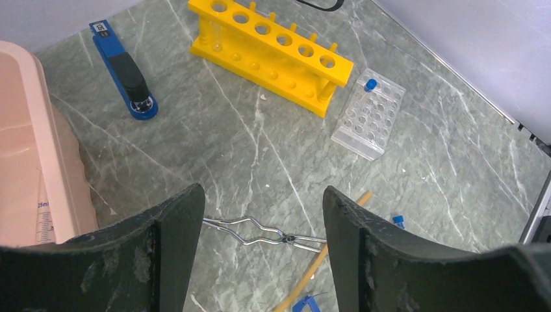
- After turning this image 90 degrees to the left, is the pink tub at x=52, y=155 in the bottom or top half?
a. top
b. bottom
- b. bottom
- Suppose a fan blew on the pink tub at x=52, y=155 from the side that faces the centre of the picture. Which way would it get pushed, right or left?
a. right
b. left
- b. left
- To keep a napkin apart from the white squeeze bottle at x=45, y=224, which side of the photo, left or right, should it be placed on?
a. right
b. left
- a. right
